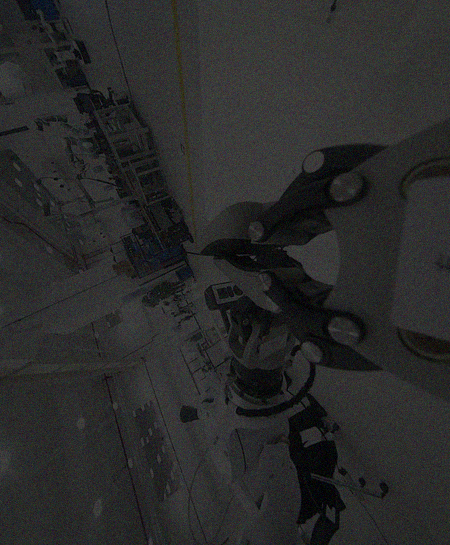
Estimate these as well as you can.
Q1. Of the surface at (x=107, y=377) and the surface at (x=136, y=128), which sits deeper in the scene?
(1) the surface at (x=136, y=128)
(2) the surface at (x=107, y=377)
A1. 2

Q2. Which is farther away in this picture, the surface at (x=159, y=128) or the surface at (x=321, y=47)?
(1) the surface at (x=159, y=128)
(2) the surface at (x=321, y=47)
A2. 1

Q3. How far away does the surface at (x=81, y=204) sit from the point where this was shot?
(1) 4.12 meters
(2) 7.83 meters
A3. 1

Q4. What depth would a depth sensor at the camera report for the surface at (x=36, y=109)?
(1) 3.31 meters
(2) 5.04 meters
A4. 2

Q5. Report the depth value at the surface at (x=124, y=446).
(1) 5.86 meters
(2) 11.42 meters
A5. 1

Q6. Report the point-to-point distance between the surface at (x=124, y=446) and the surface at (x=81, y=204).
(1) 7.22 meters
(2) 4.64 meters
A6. 1

